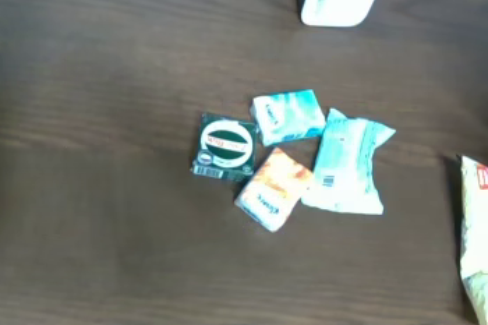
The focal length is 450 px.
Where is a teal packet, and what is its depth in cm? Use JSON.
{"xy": [286, 112], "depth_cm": 49.6}
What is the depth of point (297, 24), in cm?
58.1
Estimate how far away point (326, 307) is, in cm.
45.9
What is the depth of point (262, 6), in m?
0.582
